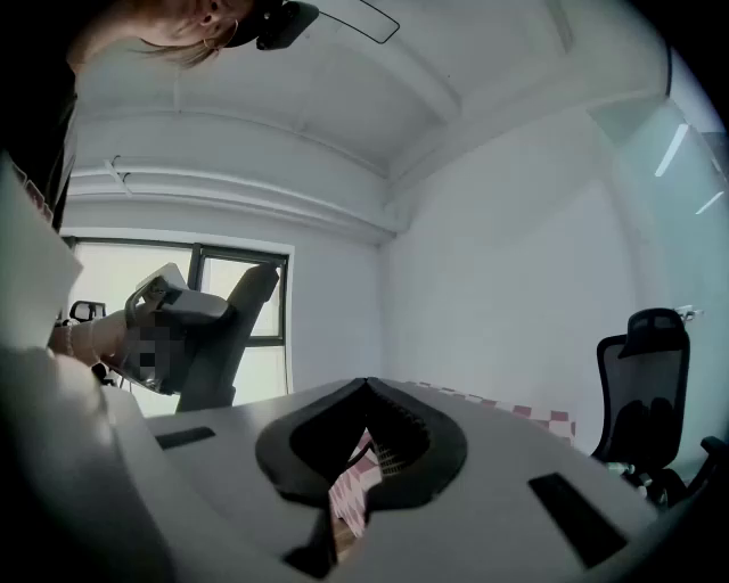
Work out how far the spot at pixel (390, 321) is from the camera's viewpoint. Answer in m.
1.897 m
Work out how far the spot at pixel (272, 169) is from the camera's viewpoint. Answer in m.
1.406 m
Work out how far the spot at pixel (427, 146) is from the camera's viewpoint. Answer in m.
1.557 m
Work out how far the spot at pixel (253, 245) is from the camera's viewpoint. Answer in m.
1.411 m
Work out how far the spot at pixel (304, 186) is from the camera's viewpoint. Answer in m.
1.191 m
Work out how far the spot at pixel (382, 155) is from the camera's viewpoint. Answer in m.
2.070 m
